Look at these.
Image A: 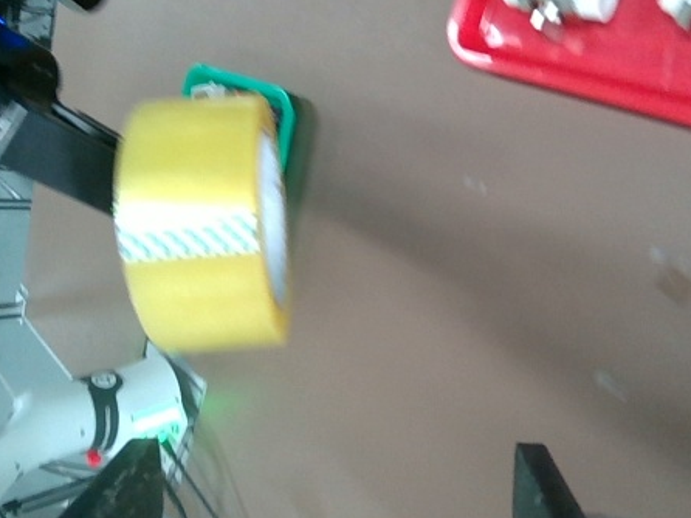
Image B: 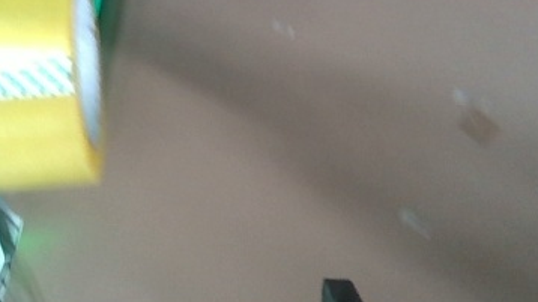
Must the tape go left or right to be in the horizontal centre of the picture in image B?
right

